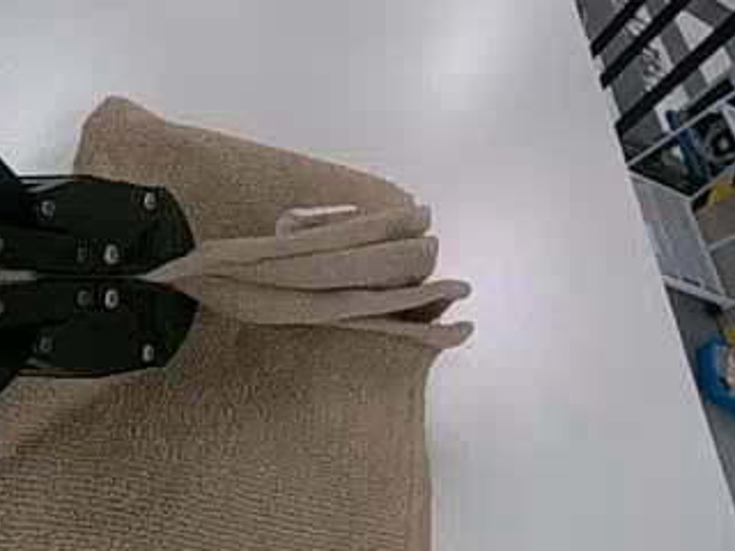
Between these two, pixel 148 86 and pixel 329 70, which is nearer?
pixel 148 86

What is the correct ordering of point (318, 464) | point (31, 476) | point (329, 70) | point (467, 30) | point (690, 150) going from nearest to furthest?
point (31, 476) < point (318, 464) < point (329, 70) < point (467, 30) < point (690, 150)

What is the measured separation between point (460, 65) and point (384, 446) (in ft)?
1.24

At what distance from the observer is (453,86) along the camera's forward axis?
452 millimetres

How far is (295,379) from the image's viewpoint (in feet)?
0.79

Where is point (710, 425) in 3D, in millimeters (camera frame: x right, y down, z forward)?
(1160, 508, 1676)

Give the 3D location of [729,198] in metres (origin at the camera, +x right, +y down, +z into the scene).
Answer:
(1.532, -0.326, 2.096)

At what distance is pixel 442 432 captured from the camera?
0.27 metres

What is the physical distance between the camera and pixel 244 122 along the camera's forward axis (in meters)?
0.32

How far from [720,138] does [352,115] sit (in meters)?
2.56

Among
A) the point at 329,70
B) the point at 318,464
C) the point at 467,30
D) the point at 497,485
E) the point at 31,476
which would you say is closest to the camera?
the point at 31,476

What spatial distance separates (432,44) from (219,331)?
1.200ft

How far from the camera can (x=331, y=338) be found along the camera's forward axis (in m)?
0.25

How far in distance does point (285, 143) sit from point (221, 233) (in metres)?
0.10

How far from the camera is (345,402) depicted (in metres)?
0.24

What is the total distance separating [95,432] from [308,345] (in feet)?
0.32

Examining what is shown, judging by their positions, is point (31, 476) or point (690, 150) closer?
point (31, 476)

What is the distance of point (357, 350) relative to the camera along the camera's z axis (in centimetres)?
25.4

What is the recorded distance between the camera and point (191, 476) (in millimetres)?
203

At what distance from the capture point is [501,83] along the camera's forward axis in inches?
19.34

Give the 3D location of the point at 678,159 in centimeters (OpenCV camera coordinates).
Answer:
(161.5, -60.3, 257.1)

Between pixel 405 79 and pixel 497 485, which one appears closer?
pixel 497 485

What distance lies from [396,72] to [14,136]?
0.29m
